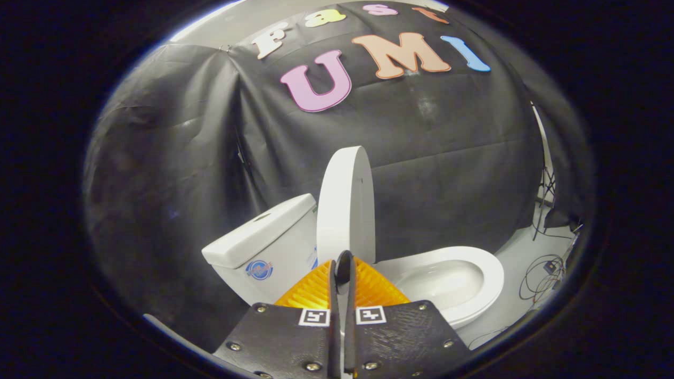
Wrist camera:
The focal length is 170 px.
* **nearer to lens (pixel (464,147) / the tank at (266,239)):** the tank at (266,239)
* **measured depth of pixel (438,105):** 0.55 m
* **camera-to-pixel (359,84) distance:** 0.62 m
